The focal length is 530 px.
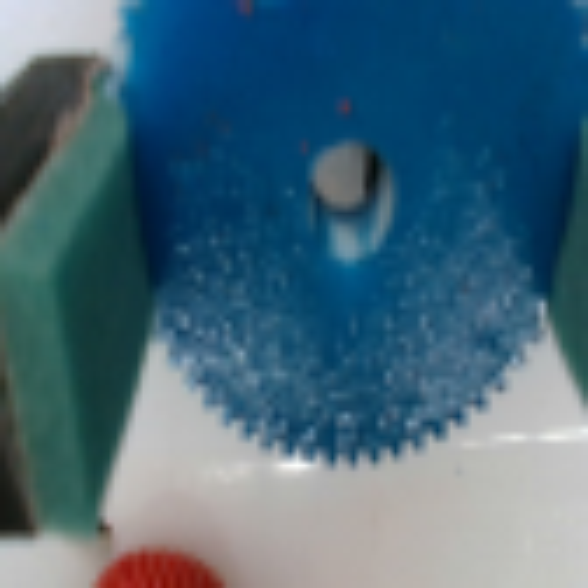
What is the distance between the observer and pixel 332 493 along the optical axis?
34.4 centimetres

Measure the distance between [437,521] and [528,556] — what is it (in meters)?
0.10

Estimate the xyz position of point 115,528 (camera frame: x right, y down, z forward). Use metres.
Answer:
(-0.128, 0.165, 0.345)

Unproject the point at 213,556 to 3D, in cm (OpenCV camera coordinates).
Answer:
(-6.0, 18.8, 35.5)

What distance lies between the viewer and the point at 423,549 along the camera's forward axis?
36.7 cm

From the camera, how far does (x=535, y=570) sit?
381 millimetres

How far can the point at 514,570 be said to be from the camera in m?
0.38

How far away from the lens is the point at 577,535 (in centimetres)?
37.9

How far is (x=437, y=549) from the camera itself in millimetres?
368

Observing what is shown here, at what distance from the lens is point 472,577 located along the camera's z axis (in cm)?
37.8

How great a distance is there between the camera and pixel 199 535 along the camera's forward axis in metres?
0.35
